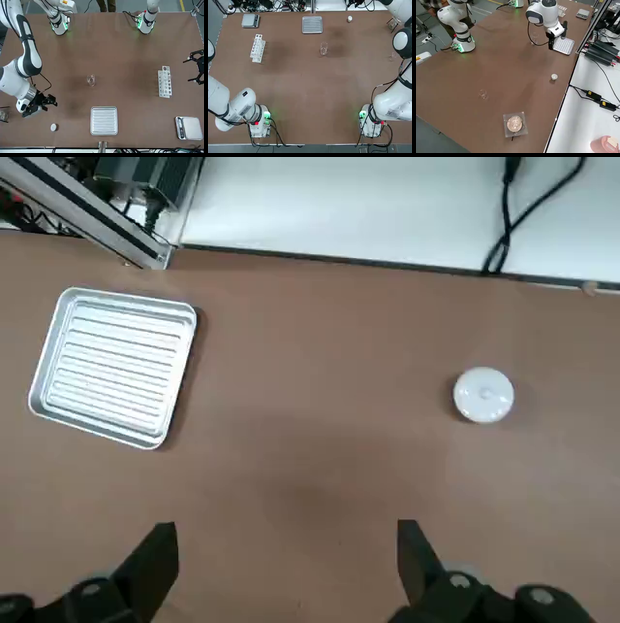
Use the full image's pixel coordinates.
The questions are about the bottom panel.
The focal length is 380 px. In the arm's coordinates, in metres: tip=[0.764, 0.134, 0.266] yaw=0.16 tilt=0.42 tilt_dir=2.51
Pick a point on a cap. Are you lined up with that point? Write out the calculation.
Cap: at (484, 395)
Going straight down, the gripper lands at: (376, 483)
Gap right in the image ≈ 0.106 m
Gap up in the image ≈ 0.082 m
Image right, in the arm's axes = (cos(yaw), sin(yaw)) = (cos(0.16), sin(0.16)) = (0.987, 0.159)
Image up, in the arm's axes = (-sin(yaw), cos(yaw)) = (-0.159, 0.987)
Move = gap right × image right + gap up × image up = 0.106 × (0.987, 0.159) + 0.082 × (-0.159, 0.987) = (0.092, 0.098) m
New position = tip + move = (0.764, 0.134) + (0.092, 0.098) = (0.856, 0.232) m
Length of the move = √(0.092² + 0.098²) = 0.134 m
Lined up (within 0.02 m)? 0.134 ≥ 0.02, so no
